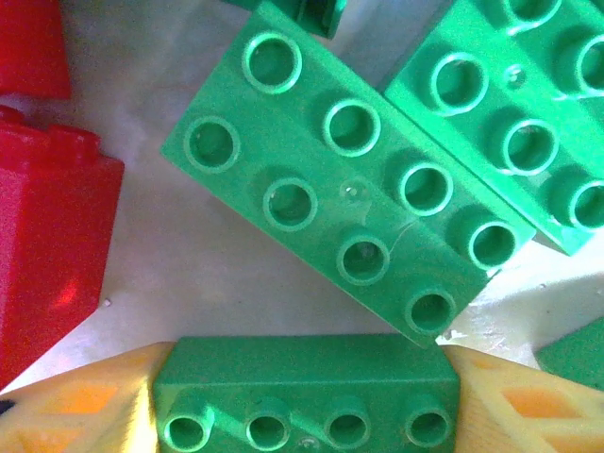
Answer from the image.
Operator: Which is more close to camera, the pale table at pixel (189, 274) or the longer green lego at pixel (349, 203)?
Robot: the longer green lego
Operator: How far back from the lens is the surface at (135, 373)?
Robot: about 2.9 inches
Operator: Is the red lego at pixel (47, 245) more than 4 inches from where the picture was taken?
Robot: no
